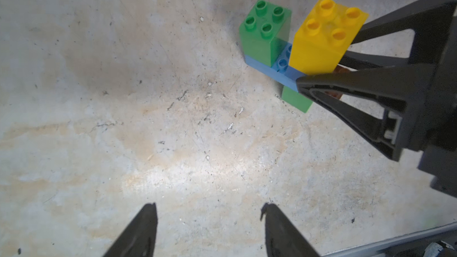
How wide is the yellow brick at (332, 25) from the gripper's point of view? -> 29mm
